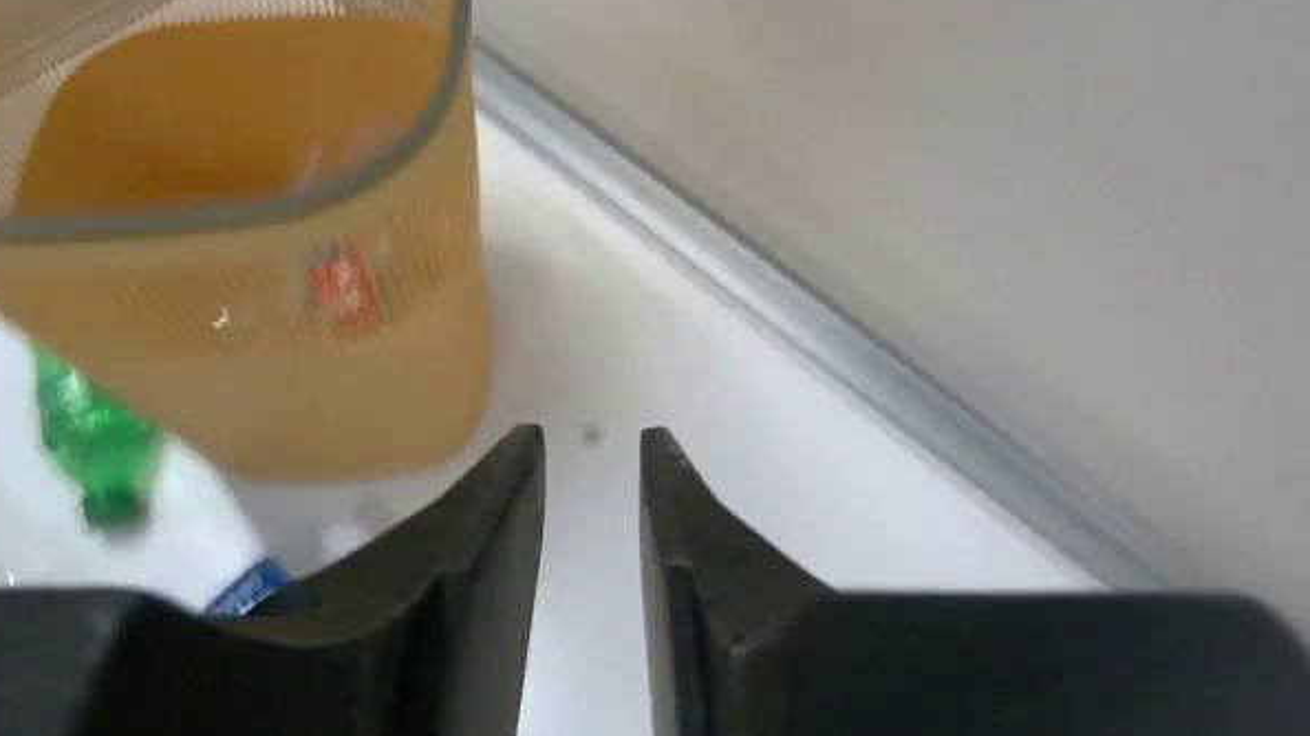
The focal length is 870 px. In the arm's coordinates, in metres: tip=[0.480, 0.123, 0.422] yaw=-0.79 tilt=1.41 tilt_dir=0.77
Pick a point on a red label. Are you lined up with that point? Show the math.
Red label: at (340, 285)
Going straight down, the gripper lands at: (579, 723)
Offset right in the image ≈ -0.100 m
Offset up in the image ≈ 0.135 m
Image right, in the arm's axes = (cos(yaw), sin(yaw)) = (cos(-0.79), sin(-0.79)) = (0.704, -0.710)
Image up, in the arm's axes = (-sin(yaw), cos(yaw)) = (0.710, 0.704)
Move = offset right × image right + offset up × image up = -0.100 × (0.704, -0.710) + 0.135 × (0.710, 0.704) = (0.025, 0.166) m
Target = tip + move = (0.480, 0.123) + (0.025, 0.166) = (0.505, 0.289) m
Distance to move = √(0.025² + 0.166²) = 0.168 m
Lined up (within 0.02 m)? 0.168 ≥ 0.02, so no
